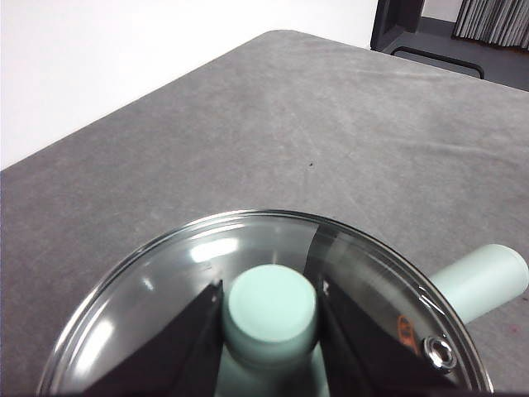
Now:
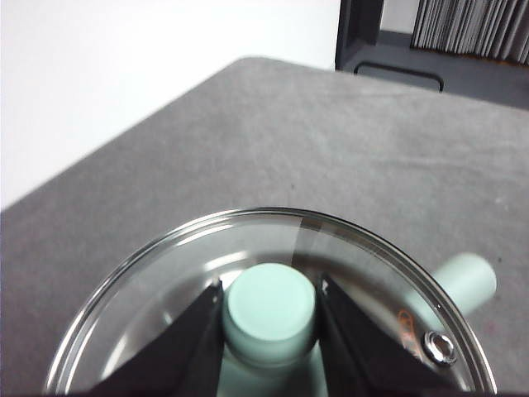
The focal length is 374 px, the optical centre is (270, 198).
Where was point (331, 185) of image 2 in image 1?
[352, 166]
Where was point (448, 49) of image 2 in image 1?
[492, 40]
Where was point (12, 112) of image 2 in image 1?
[28, 64]
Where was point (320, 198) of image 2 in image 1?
[339, 179]
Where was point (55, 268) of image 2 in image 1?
[59, 226]
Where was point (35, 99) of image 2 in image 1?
[53, 53]
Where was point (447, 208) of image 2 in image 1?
[477, 199]
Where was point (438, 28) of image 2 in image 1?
[483, 19]
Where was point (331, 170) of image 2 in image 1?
[353, 150]
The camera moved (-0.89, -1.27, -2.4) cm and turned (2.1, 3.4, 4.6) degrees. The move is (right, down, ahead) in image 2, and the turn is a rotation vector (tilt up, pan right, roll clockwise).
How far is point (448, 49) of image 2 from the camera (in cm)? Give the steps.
Match in image 1: (492, 40)
Lens distortion: small
With the camera's turn undone = (492, 40) rotated by (-2.1, -3.4, -4.6) degrees = (448, 45)
Parallax in y = 45 − 49 = -4 px, too small to triangulate
Estimated depth ≈ 293.9 cm
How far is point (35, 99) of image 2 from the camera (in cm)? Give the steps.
Match in image 1: (53, 53)
Lens distortion: small
With the camera's turn undone = (53, 53) rotated by (-2.1, -3.4, -4.6) degrees = (14, 82)
Parallax in x = 14 − 35 = -21 px
Pixels from centre = 14 − 270 = -256 px
Depth = (focal length × move right − pixels from centre × move ahead) ÷ parallax = (374 × (-0.89) − (-256) × (-2.4)) ÷ (-21) = (-332.86 − 614.4) ÷ (-21) = -947.26 ÷ (-21) = 45.1 cm
